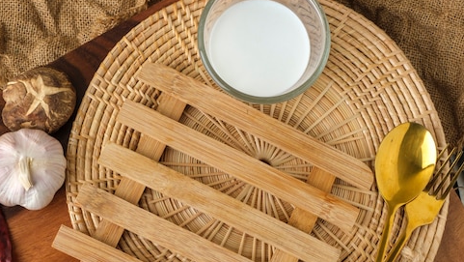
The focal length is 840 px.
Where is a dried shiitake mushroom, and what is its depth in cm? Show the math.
Pixel: (39, 100)
Edge pixels: (2, 112), (74, 88)
Size in the image = √((74 - 2)² + (112 - 88)²) = 76 px
Actual size ≈ 5.6 cm
Distance = focal length · actual size / size in the image = 840 · 5.6 / 76 = 61.9 cm
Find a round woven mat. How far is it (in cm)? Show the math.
Pixel: (321, 113)
Edge pixels: (72, 131), (446, 212)
Size in the image = √((446 - 72)² + (212 - 131)²) = 383 px
Actual size ≈ 28.0 cm
Distance = focal length · actual size / size in the image = 840 · 28.0 / 383 = 61.4 cm
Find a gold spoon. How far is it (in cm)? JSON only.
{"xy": [396, 190], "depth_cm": 60.0}
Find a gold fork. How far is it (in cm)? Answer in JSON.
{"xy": [415, 219], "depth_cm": 60.3}
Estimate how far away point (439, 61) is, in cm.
74.7
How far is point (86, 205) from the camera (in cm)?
60.6
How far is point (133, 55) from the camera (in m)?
0.624
